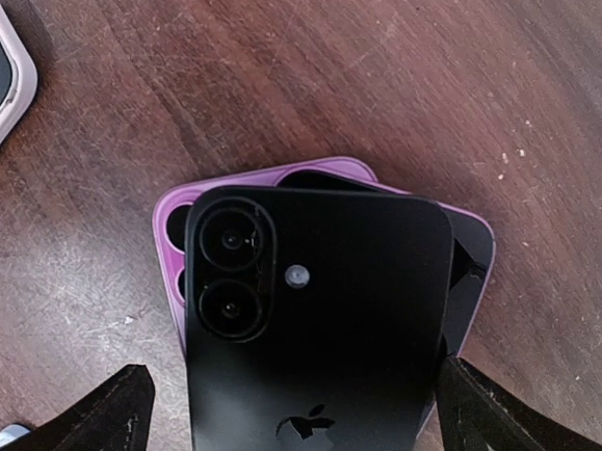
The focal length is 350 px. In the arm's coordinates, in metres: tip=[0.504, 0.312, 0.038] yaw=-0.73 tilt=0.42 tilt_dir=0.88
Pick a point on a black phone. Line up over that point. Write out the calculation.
Black phone: pixel (318, 289)
Where the gripper would land: (293, 388)
Gap right in the picture ≈ 0.007 m
Gap up in the picture ≈ 0.031 m
Picture right, in the arm's axes = (cos(yaw), sin(yaw)) = (cos(-0.73), sin(-0.73)) = (0.745, -0.667)
Picture up, in the arm's axes = (-sin(yaw), cos(yaw)) = (0.667, 0.745)
Move = gap right * picture right + gap up * picture up = 0.007 * (0.745, -0.667) + 0.031 * (0.667, 0.745) = (0.026, 0.018) m
New position = tip + move = (0.504, 0.312) + (0.026, 0.018) = (0.530, 0.330) m
Distance to move = sqrt(0.026^2 + 0.018^2) = 0.032 m
Lined up to begin with (within 0.02 m)? 0.032 >= 0.02, so no
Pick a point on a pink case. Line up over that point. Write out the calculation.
Pink case: pixel (343, 165)
Where the gripper would land: (293, 388)
Gap right in the picture ≈ 0.015 m
Gap up in the picture ≈ 0.064 m
Picture right, in the arm's axes = (cos(yaw), sin(yaw)) = (cos(-0.73), sin(-0.73)) = (0.745, -0.667)
Picture up, in the arm's axes = (-sin(yaw), cos(yaw)) = (0.667, 0.745)
Move = gap right * picture right + gap up * picture up = 0.015 * (0.745, -0.667) + 0.064 * (0.667, 0.745) = (0.054, 0.038) m
New position = tip + move = (0.504, 0.312) + (0.054, 0.038) = (0.558, 0.350) m
Distance to move = sqrt(0.054^2 + 0.038^2) = 0.066 m
Lined up to begin with (within 0.02 m)? 0.066 >= 0.02, so no
